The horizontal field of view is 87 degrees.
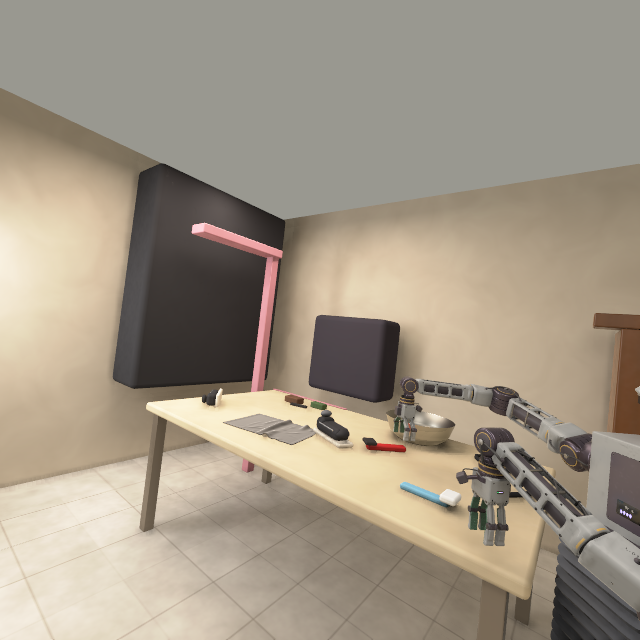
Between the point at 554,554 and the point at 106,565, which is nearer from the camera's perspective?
the point at 106,565

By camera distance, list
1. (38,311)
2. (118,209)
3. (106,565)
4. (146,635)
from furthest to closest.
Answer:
(118,209) > (38,311) > (106,565) > (146,635)

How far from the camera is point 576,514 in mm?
678

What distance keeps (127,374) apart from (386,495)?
2.197 meters

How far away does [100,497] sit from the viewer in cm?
229.5

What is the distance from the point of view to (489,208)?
269.1 centimetres

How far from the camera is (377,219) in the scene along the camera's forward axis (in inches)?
130.48

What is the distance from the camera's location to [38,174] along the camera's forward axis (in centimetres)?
230.6

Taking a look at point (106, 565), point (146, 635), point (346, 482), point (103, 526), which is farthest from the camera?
point (103, 526)

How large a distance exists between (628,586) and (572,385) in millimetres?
2046

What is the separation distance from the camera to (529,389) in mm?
2413

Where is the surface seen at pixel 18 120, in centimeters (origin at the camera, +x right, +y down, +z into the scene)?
(-198.0, -131.0, 220.8)

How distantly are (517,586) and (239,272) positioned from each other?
9.528 ft

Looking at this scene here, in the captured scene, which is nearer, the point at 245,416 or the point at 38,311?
the point at 245,416

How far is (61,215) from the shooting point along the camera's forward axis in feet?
7.947

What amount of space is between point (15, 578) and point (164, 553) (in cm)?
63.1

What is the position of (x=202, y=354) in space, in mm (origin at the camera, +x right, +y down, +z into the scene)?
(-1031, 303, 2952)

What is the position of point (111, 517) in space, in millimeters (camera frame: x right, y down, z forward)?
(-1296, 1228, 2091)

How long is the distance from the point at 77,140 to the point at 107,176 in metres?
0.279

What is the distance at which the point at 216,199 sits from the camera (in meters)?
2.952

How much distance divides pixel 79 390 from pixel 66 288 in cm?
78.2

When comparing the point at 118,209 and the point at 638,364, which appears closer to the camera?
the point at 638,364

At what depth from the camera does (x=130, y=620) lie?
1.415m
